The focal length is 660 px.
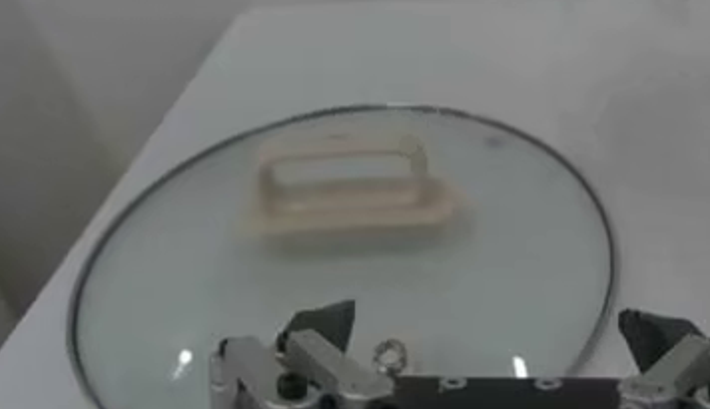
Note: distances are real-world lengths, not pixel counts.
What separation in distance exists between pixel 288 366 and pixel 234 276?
6.74 inches

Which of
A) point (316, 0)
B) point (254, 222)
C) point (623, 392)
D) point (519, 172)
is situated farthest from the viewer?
point (316, 0)

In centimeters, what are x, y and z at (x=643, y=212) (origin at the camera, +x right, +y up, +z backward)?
(16.0, -0.5, -34.6)

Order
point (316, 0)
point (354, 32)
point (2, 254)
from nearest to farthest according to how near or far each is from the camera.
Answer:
point (354, 32) < point (316, 0) < point (2, 254)

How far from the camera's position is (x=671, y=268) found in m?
0.312

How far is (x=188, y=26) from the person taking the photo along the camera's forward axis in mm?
675

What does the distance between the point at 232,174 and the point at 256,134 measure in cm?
4.7

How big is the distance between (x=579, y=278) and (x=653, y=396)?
17.1 centimetres

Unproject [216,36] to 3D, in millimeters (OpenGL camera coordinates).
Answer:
(-138, 170, -680)

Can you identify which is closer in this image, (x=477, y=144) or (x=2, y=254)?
(x=477, y=144)

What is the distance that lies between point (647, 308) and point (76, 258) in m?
0.295

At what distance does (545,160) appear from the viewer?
386 mm

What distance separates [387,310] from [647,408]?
177 millimetres

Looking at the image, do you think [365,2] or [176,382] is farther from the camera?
[365,2]

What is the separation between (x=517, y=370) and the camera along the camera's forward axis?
0.275m

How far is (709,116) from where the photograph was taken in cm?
41.0

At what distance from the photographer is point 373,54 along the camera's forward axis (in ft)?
1.766

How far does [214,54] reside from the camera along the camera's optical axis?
573 millimetres

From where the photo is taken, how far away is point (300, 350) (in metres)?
0.179

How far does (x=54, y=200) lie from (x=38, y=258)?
0.340 ft

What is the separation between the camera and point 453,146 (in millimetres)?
408

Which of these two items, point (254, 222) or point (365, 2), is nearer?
point (254, 222)

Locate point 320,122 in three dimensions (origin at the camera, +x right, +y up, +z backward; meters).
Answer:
(-0.022, 0.056, -0.452)
